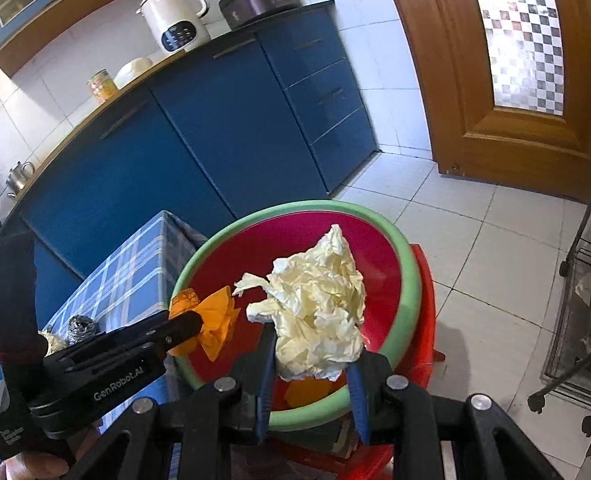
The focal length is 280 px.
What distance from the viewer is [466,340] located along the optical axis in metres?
0.578

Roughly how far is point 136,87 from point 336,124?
772 millimetres

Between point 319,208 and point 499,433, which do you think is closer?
point 499,433

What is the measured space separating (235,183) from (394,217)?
22.53 inches

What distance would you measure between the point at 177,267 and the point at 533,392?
0.796 meters

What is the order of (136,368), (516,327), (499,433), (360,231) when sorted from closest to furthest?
(499,433), (136,368), (360,231), (516,327)

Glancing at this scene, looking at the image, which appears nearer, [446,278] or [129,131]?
[129,131]

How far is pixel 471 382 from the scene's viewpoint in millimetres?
500

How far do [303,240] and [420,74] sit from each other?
0.782m

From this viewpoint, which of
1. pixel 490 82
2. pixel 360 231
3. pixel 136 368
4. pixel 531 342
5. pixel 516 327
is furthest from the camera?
pixel 490 82

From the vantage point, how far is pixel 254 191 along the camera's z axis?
2.987 ft

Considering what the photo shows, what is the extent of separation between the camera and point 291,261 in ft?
0.415

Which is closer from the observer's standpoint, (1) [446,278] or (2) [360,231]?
(2) [360,231]

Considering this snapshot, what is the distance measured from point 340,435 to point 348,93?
3.831 ft

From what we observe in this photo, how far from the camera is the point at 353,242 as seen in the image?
0.319 m

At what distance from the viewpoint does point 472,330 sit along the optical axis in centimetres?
58.7

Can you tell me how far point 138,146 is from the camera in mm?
616

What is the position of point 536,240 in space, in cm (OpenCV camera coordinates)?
(77.0, -1.7, 64.6)

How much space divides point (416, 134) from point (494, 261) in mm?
668

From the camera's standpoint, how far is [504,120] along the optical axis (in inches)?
25.83

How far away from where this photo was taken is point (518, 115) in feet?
1.985

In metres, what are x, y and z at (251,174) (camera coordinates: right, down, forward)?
(-0.143, -0.213, 0.881)

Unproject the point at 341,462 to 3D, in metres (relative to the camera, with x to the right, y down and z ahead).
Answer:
(0.065, 0.335, 0.317)
